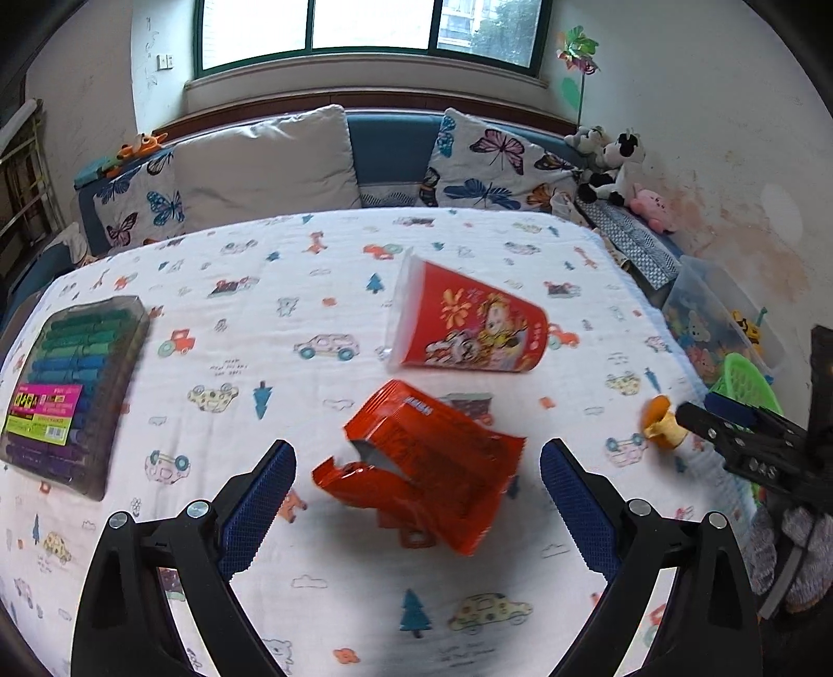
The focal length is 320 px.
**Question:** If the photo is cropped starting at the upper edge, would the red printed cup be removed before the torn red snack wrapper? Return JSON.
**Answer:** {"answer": "yes"}

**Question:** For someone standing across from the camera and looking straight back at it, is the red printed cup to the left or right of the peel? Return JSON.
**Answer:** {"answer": "right"}

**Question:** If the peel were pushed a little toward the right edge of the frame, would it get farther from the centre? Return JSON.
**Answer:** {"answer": "yes"}

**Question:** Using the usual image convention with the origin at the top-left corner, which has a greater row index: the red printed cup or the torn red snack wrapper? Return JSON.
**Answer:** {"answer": "the torn red snack wrapper"}

